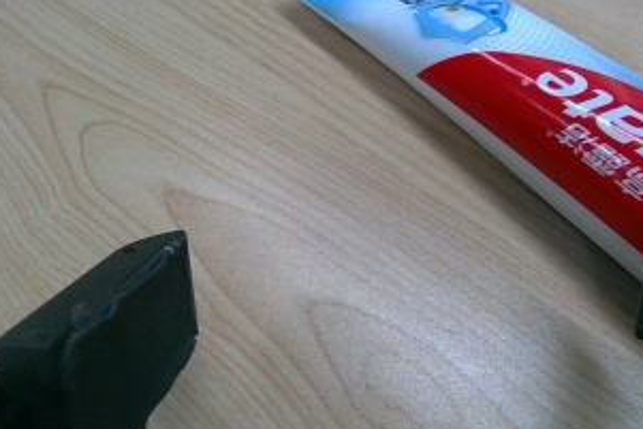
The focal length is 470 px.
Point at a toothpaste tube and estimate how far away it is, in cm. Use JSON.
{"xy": [624, 159], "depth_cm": 10.2}
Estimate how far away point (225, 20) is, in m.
0.180
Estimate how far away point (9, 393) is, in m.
0.054
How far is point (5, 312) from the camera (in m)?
0.119
